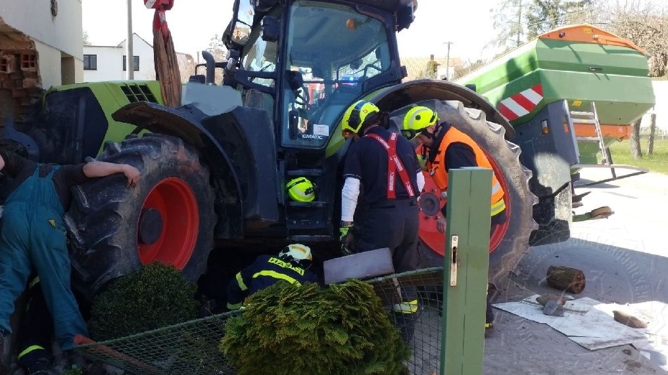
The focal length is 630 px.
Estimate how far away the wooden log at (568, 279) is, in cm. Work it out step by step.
Endpoints: (546, 273), (586, 284)
Actual span ~ 38.4 cm
Span in pixels = sqrt((586 - 546)**2 + (284 - 273)**2) = 41 px
Depth = focal length * actual span / span in pixels = 630 * 38.4 / 41 = 590.0 cm
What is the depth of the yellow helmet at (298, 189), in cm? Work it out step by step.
Endpoints: (286, 189), (315, 189)
Actual span ~ 22.4 cm
Span in pixels = 315 - 286 = 29 px
Depth = focal length * actual span / span in pixels = 630 * 22.4 / 29 = 486.6 cm
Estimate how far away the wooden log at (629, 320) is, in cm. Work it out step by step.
Endpoints: (612, 313), (647, 326)
Actual span ~ 29.1 cm
Span in pixels = sqrt((647 - 612)**2 + (326 - 313)**2) = 37 px
Depth = focal length * actual span / span in pixels = 630 * 29.1 / 37 = 495.5 cm
